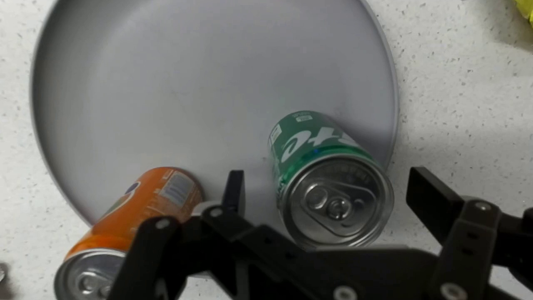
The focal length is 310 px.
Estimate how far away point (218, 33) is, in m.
0.216
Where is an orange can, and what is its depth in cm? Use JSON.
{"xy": [137, 208], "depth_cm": 17.3}
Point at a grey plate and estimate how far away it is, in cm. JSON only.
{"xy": [187, 91], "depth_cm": 22.7}
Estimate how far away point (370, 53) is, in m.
0.224
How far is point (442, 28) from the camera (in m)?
0.223
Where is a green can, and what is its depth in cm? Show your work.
Position in the image: (329, 177)
Edge pixels: (277, 185), (383, 171)
Size in pixels = sqrt((383 - 277)^2 + (185 - 171)^2) = 107 px
True size ≈ 5.2 cm
Depth = focal length * true size / size in pixels = 310 * 5.2 / 107 = 15.1 cm
